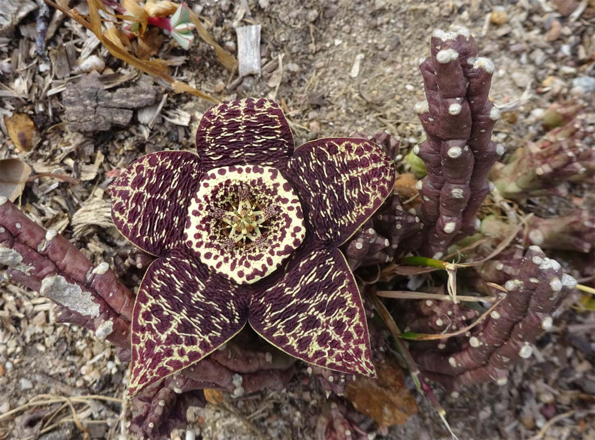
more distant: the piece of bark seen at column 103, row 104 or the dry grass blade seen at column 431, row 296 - the piece of bark
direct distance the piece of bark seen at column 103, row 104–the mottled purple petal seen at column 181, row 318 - 3 in
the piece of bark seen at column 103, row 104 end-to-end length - 1 in
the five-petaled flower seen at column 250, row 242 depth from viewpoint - 5 in
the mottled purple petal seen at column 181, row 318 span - 1 in
